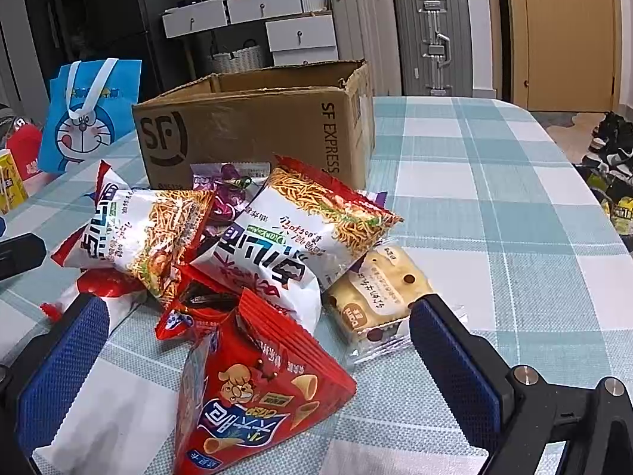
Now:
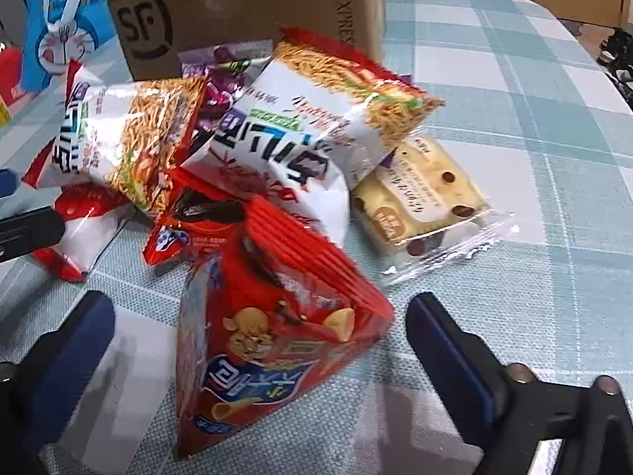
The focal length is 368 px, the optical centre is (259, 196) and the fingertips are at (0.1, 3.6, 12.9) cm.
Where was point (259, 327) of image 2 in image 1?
[243, 378]
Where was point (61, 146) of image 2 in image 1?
[90, 235]
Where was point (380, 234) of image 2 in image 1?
[347, 324]
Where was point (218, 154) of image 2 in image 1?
[220, 257]
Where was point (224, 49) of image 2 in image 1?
[230, 166]
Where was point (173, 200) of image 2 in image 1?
[182, 290]
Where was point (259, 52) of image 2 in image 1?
[258, 172]
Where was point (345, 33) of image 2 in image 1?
[331, 157]
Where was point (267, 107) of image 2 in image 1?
[260, 224]
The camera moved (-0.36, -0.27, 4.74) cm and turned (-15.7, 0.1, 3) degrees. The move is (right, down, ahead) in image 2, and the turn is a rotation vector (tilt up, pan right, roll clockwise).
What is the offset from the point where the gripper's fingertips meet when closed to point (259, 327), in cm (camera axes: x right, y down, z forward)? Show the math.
Match in image 1: (243, 378)
Lens distortion: too large to triangulate
Estimated depth ≈ 9.7 cm
Right of the camera ≈ 0.0 cm
Down from the camera ≈ 3.6 cm
Offset = (right, down, depth) - fingertips = (0.0, 3.6, 9.7) - (0.1, 3.6, 12.9) = (-0.1, 0.0, -3.2) cm
Between the fingers? maybe
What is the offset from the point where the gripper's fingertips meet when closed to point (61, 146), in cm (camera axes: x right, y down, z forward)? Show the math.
Match in image 1: (90, 235)
Lens distortion: too large to triangulate
Estimated depth ≈ 19.9 cm
Right of the camera ≈ -12.1 cm
Down from the camera ≈ -3.0 cm
Offset = (right, down, depth) - fingertips = (-12.1, -3.0, 19.9) - (0.1, 3.6, 12.9) = (-12.2, -6.6, 7.0) cm
Between the fingers? no
